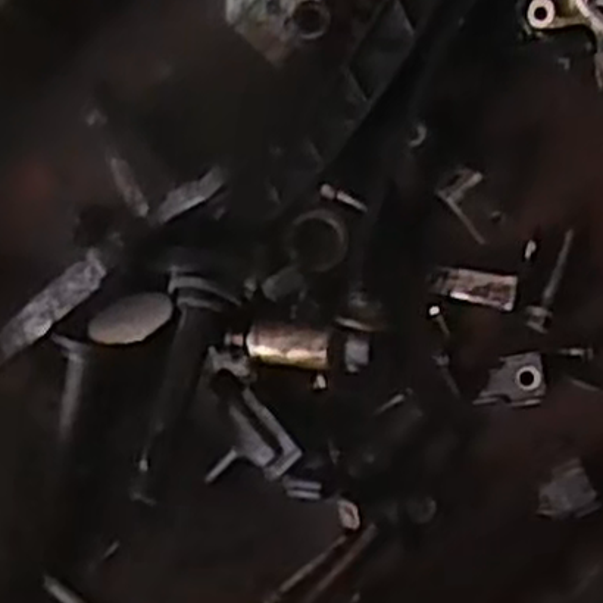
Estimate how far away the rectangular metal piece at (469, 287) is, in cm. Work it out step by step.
Edge pixels: (431, 282), (517, 294)
Actual span ≈ 4.7 cm
Span in the image = √((517 − 431)² + (294 − 282)²) = 87 px
Focal length ≈ 1080 px
Depth = focal length × actual span / span in the image = 1080 × 4.7 / 87 = 58.3 cm
